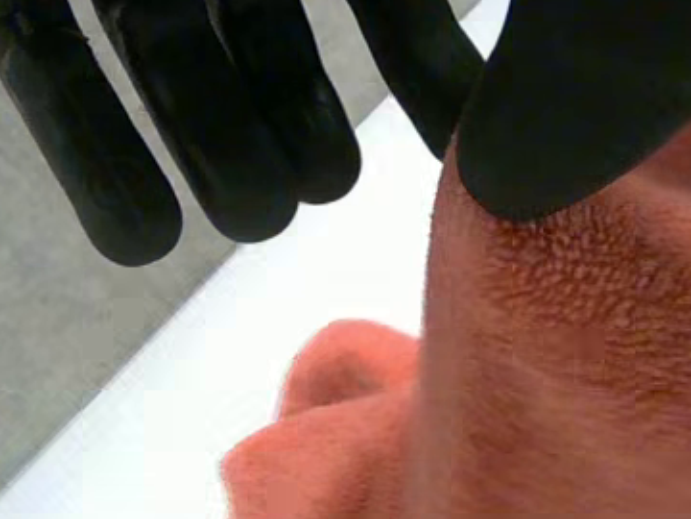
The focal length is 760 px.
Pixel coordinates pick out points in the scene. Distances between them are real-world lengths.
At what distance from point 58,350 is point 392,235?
0.327 metres

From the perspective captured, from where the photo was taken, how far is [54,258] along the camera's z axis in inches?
25.27

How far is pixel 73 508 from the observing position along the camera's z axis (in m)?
0.499

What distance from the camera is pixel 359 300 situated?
1.506ft

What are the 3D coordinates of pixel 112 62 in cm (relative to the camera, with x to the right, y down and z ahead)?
(-20.6, -17.4, 65.8)

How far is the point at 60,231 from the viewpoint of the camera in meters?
0.643

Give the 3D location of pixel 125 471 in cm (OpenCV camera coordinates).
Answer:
(-14.3, 13.8, 49.0)

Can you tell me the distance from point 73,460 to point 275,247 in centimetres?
23.3

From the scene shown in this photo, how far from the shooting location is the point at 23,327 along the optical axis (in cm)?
63.2

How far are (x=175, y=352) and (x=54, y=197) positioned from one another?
0.174 meters

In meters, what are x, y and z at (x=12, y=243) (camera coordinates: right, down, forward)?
(-0.279, -0.014, 0.624)

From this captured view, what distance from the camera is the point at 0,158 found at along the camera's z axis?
0.617 meters

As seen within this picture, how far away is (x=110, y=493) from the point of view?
479mm

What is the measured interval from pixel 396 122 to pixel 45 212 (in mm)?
324

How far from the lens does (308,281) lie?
53.6cm

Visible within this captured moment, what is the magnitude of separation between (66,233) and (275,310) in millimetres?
229

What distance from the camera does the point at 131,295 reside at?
677 millimetres
